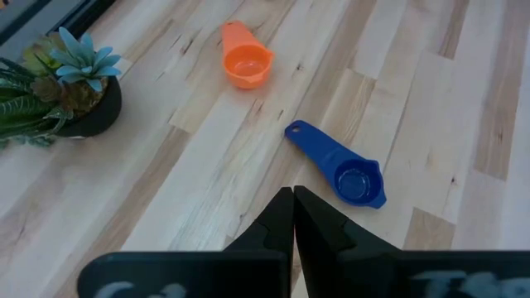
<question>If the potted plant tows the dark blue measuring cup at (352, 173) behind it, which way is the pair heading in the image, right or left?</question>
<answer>left</answer>
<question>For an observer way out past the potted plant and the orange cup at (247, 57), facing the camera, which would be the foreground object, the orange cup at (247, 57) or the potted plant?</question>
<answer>the orange cup</answer>
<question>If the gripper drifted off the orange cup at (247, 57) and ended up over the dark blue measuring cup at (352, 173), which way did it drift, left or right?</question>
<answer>right</answer>
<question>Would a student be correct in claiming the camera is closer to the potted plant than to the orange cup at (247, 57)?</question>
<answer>yes</answer>
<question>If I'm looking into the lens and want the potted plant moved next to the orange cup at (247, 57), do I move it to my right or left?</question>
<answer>left</answer>
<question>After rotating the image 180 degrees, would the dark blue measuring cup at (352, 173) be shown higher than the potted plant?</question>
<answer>yes</answer>
